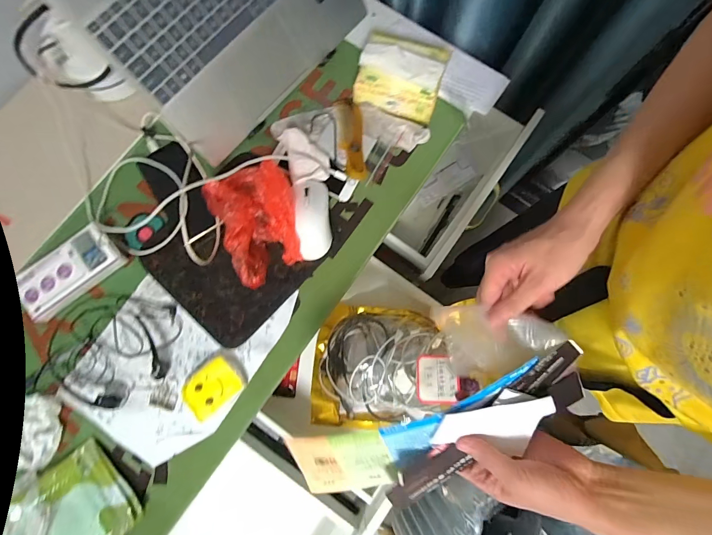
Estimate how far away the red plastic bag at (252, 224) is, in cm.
49.1
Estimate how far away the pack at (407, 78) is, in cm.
52.7
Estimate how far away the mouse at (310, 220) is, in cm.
50.6
